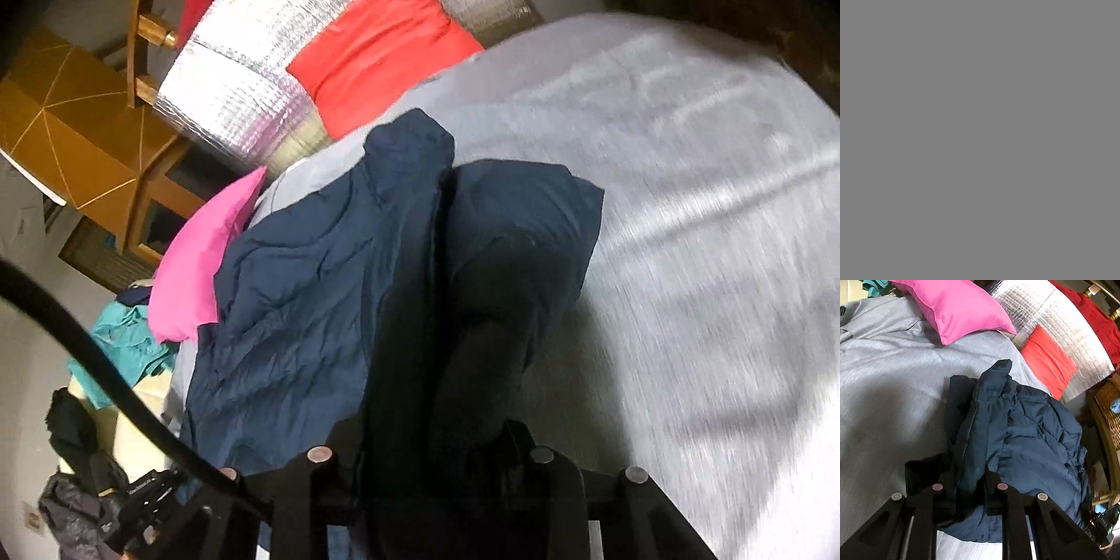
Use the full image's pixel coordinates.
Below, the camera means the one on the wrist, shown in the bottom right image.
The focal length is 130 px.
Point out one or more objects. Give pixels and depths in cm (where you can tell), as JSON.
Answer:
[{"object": "silver foil-faced quilted mat", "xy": [1053, 323]}, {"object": "crumpled navy-blue quilted garment", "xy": [1022, 431], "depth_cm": 19.1}, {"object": "flat red-orange cushion", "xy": [1047, 362], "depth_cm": 66.0}, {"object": "wooden spindle chair", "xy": [1118, 312]}, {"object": "woven wicker basket", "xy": [1113, 417]}, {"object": "red cloth", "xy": [1101, 320]}]

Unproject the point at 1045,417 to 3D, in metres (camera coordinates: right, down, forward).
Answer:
(0.127, -0.006, 0.232)

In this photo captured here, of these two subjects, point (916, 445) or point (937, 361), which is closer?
point (916, 445)

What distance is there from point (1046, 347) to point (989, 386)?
0.73 metres

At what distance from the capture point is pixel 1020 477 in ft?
0.50

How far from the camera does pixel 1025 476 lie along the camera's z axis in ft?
0.50

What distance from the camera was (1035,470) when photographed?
0.543ft

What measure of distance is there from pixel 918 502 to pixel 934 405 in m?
0.17

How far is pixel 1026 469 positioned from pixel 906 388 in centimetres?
21.5

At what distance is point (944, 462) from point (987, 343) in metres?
0.41

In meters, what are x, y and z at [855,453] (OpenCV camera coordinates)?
(-0.147, 0.037, 0.101)

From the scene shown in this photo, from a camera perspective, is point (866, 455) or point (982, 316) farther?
point (982, 316)

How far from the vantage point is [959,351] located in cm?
32.0

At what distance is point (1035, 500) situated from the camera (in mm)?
65

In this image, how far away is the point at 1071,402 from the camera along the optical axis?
92.1cm

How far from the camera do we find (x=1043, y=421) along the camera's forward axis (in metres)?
0.23

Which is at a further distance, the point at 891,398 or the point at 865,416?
the point at 891,398

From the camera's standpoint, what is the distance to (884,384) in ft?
0.53
